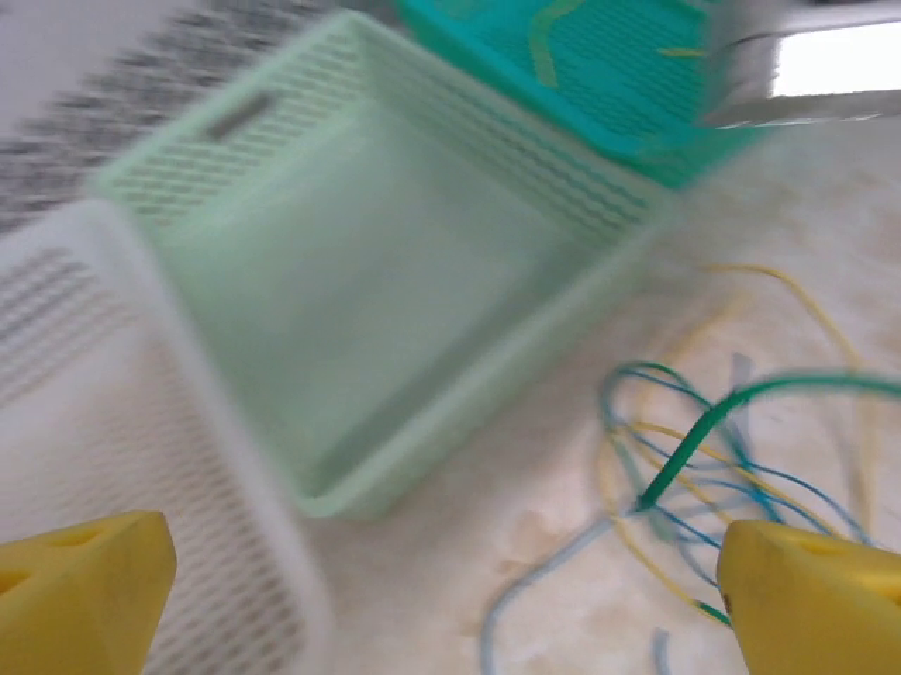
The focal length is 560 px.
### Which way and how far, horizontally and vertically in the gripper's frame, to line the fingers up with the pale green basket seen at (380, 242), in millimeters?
left: 50 and down: 47

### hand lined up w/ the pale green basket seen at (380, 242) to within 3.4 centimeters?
no

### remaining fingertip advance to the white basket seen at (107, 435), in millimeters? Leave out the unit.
247

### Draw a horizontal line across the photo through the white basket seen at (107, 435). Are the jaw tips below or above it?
below

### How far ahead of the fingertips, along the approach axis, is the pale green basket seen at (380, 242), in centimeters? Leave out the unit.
34.9

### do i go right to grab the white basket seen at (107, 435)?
no

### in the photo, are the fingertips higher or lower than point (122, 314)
lower

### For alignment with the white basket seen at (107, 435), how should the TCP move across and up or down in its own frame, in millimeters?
left: 237 and down: 156

